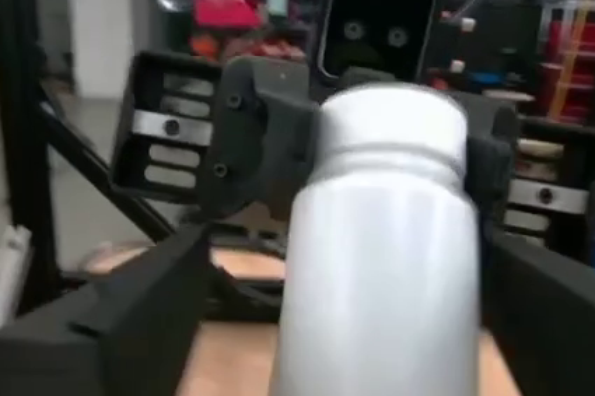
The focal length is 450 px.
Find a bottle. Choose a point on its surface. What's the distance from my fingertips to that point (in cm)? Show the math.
Where the fingertips would meet: at (336, 242), depth ≈ 10.9 cm
Bottle: at (377, 356), depth ≈ 7.7 cm
Ahead = object depth − fingertip depth = 7.7 − 10.9 = -3.2 cm
Right of the fingertips ≈ 0.4 cm
Down from the fingertips ≈ 1.4 cm
Distance = √(ahead² + right² + down²) = √((-3.2)² + 0.4² + 1.4²) = 3.5 cm
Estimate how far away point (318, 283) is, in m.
0.085
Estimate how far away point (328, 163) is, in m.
0.101
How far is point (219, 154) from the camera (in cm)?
15.4
